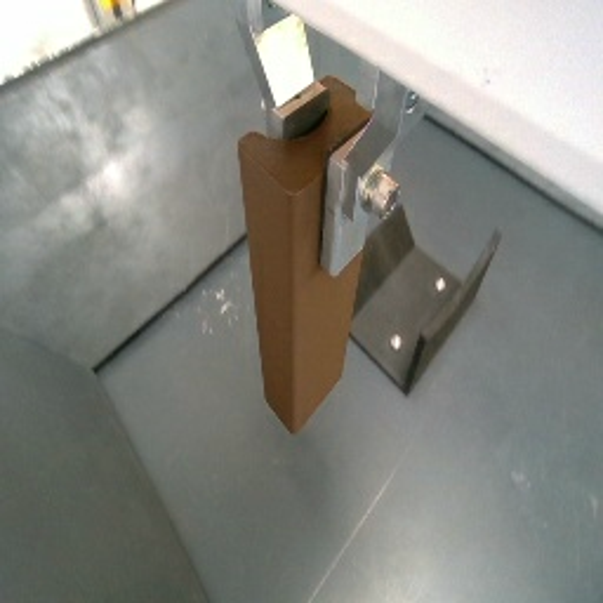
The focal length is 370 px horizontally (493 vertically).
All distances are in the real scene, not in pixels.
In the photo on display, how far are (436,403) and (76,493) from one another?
298mm

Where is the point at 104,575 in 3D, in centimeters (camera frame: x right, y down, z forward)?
(-12.2, 13.2, 23.5)

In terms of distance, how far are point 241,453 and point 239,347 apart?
8.3 centimetres

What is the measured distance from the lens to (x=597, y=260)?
15.93 inches

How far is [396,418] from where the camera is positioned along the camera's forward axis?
333 mm

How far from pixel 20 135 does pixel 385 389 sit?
14.90 inches

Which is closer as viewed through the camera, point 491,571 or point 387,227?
point 491,571

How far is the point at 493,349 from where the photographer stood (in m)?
0.360

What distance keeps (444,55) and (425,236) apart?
384 mm

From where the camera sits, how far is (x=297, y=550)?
28.7 centimetres

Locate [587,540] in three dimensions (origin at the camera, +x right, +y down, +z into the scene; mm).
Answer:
(225, 137, 282)

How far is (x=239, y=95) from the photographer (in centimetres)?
43.1

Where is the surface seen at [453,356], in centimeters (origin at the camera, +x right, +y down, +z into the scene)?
(15.5, 3.9, 35.9)

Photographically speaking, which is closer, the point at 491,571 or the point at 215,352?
the point at 491,571

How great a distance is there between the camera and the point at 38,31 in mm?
396

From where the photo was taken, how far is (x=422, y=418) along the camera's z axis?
33.2cm

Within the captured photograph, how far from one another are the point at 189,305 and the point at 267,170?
29.2cm

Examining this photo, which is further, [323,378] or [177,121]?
[177,121]

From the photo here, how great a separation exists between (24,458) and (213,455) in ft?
0.450

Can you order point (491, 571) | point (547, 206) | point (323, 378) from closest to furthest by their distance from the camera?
point (323, 378), point (491, 571), point (547, 206)

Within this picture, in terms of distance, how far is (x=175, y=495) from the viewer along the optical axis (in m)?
0.309

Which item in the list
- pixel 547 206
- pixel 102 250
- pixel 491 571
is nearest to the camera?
pixel 491 571

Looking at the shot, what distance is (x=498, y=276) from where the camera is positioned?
0.400 m
